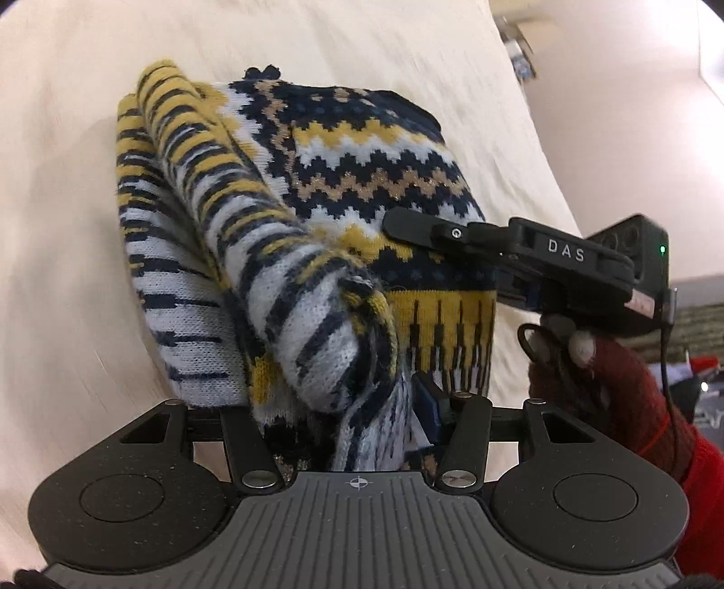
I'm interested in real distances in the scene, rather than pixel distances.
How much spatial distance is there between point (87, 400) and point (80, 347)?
0.021 meters

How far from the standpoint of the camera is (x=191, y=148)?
0.335 feet

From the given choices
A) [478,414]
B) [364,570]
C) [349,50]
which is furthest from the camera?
[349,50]

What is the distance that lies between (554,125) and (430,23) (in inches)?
53.01

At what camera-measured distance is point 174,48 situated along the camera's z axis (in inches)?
5.19

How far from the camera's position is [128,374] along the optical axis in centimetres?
11.4

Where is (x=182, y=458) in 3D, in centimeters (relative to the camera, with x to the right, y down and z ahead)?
(-4.2, 3.5, 6.3)

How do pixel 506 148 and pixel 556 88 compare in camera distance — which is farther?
pixel 556 88

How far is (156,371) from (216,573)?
11.2cm

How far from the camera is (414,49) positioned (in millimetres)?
373

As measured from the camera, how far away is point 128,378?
113mm

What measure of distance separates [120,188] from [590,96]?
1922mm

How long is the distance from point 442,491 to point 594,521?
3.2 centimetres

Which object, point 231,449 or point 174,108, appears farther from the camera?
point 174,108

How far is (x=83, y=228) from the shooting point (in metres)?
0.103

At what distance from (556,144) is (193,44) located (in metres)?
1.817

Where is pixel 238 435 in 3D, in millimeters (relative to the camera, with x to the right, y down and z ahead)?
(-32, 33, 77)

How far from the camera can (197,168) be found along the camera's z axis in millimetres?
102

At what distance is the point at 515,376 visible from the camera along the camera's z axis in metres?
0.461

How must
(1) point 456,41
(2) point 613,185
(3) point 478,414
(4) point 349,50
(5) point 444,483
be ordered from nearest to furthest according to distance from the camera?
1. (5) point 444,483
2. (3) point 478,414
3. (4) point 349,50
4. (1) point 456,41
5. (2) point 613,185

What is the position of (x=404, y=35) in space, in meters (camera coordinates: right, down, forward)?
(0.051, -0.372, 0.360)

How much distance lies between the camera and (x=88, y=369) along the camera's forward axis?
0.100 metres

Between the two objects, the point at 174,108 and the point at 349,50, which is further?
the point at 349,50
